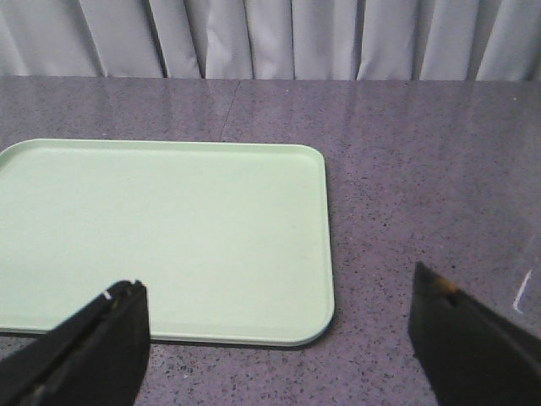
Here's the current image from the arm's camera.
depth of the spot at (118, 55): 69.2 cm.
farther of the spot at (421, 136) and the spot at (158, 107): The spot at (158, 107).
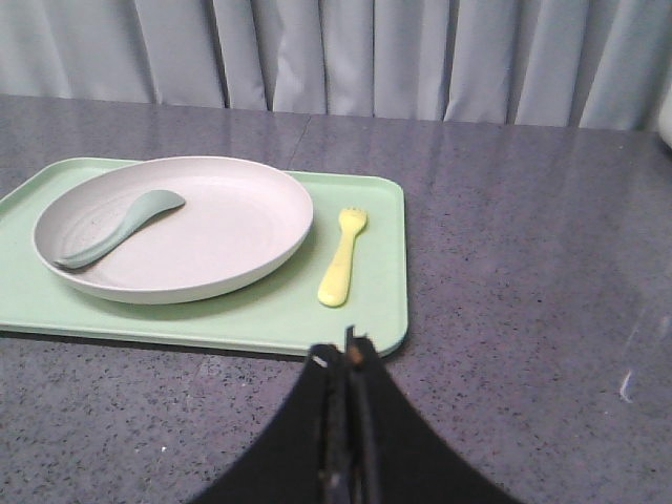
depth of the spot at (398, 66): 72.3 cm.
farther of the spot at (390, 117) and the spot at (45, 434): The spot at (390, 117).
